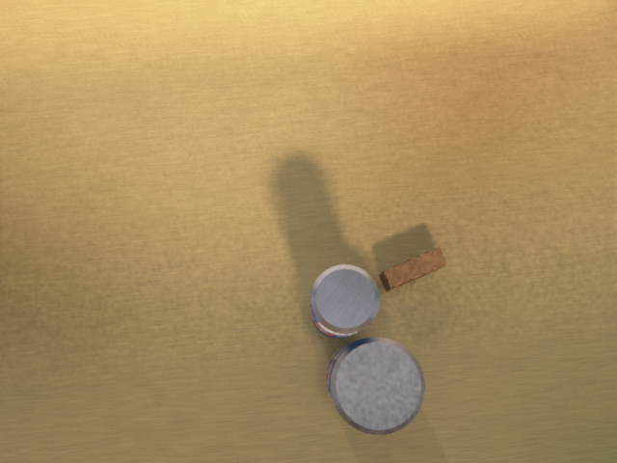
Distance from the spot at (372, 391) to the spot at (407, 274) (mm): 134
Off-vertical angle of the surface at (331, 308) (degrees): 90
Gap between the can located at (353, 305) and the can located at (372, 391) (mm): 6
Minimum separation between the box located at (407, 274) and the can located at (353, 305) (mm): 26
